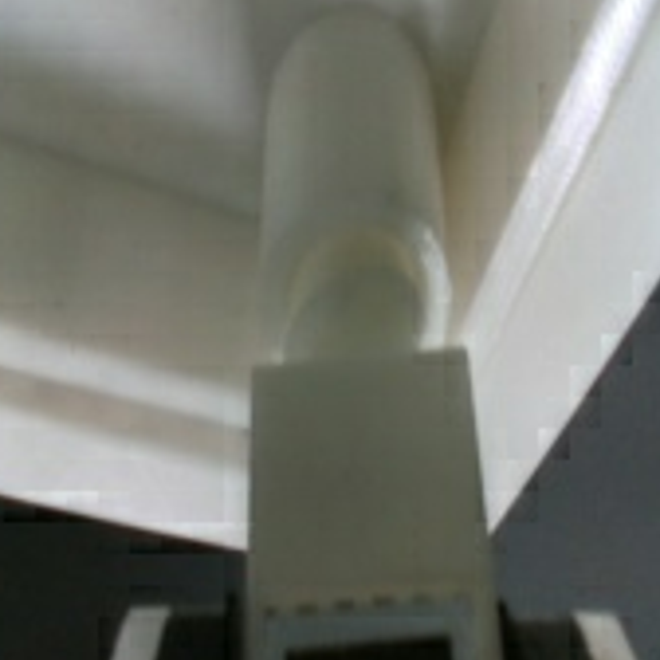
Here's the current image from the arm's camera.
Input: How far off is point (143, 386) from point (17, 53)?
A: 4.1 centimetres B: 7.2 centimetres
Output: A
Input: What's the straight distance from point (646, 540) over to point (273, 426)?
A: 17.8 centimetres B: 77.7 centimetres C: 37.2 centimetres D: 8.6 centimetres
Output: A
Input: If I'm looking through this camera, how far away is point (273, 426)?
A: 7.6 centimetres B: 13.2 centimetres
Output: A
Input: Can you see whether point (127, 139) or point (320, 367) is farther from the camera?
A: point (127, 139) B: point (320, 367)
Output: A
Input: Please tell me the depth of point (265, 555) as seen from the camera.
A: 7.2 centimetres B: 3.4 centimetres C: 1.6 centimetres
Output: A
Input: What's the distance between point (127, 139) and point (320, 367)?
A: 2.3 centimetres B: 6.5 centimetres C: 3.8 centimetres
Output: B
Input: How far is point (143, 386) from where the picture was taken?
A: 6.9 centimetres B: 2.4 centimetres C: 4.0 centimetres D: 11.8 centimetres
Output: D
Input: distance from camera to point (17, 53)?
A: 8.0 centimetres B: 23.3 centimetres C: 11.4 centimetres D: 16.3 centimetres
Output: C
